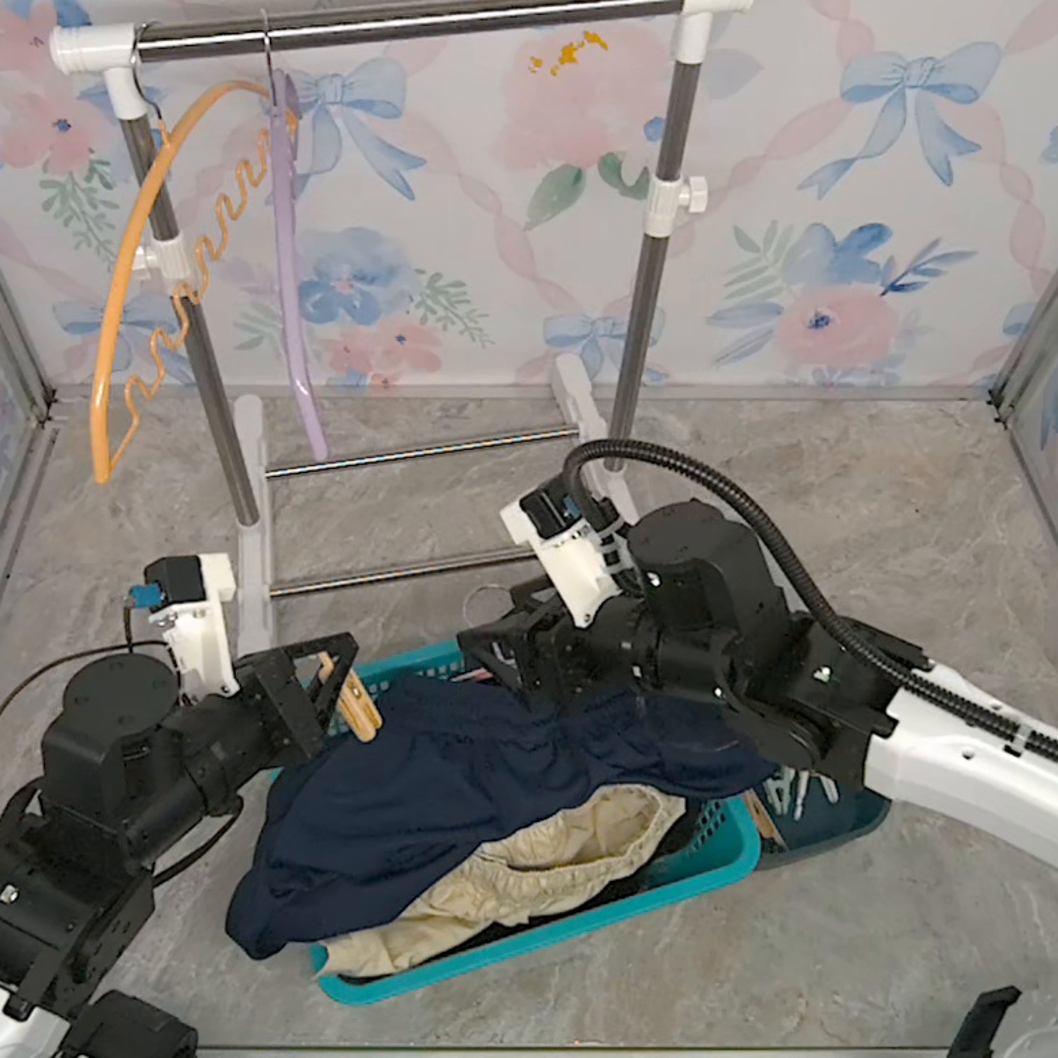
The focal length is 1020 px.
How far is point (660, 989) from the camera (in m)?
0.820
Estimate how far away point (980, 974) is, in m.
0.827
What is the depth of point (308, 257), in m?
1.134
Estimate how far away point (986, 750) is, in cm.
49.5
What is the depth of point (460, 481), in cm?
115.6
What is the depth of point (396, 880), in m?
0.731
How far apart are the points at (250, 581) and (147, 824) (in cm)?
47.5
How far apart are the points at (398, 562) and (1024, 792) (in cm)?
69.0
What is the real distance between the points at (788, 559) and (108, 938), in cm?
38.8
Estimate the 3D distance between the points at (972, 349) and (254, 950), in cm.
105.2
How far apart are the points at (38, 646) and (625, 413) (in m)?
0.632
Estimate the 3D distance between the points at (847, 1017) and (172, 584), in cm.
62.9
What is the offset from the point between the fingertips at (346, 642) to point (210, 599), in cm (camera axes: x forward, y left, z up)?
-7.3, 7.6, 3.7
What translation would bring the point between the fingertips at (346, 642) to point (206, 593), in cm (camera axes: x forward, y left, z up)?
-7.3, 7.9, 4.1
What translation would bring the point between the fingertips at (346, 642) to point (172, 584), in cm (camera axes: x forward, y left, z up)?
-8.3, 9.7, 4.7
